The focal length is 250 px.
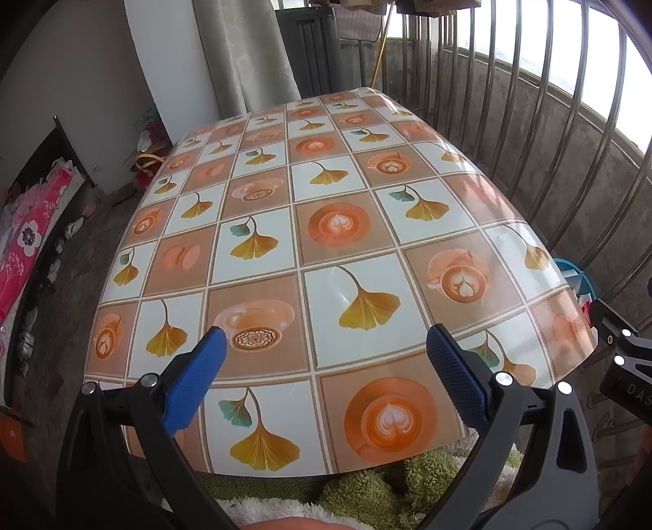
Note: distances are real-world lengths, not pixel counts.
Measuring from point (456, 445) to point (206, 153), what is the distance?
59.5 centimetres

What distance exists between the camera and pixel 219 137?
496 millimetres

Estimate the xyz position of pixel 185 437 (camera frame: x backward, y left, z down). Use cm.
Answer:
(-14.2, 11.6, 14.5)

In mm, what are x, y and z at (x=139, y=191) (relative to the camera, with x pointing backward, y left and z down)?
(-1406, 1380, -506)

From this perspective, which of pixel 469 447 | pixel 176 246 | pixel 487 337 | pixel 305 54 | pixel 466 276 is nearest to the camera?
pixel 469 447

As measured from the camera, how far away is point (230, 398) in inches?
6.47

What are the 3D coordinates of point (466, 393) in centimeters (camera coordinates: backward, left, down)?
(-6.8, -4.8, 4.6)

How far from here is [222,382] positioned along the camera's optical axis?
0.173 meters

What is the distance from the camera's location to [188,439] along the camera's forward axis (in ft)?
0.461

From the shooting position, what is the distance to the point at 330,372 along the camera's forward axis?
174mm

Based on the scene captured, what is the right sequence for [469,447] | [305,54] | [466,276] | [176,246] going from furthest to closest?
[305,54]
[176,246]
[466,276]
[469,447]

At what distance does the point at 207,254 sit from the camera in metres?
0.263

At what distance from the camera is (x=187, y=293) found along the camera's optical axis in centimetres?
23.2

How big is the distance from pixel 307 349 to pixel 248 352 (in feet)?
0.161

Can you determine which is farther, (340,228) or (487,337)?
(340,228)

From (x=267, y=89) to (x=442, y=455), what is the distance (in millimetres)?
1129

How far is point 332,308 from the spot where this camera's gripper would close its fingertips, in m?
0.078

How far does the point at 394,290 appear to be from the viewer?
21.0 centimetres

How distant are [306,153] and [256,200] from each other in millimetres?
128

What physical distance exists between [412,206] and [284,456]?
27.2cm

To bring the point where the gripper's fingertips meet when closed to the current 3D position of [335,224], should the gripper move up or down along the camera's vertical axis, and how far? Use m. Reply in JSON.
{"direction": "up", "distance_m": 0.073}

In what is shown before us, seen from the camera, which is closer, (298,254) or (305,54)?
(298,254)

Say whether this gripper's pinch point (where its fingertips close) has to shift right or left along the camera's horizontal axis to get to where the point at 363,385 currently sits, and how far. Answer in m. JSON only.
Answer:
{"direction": "right", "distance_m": 0.027}

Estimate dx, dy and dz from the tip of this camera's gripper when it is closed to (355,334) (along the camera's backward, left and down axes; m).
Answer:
(-0.060, -0.022, 0.024)

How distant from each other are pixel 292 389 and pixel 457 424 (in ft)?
0.415

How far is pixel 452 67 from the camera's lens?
0.896 m

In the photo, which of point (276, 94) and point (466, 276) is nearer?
point (466, 276)
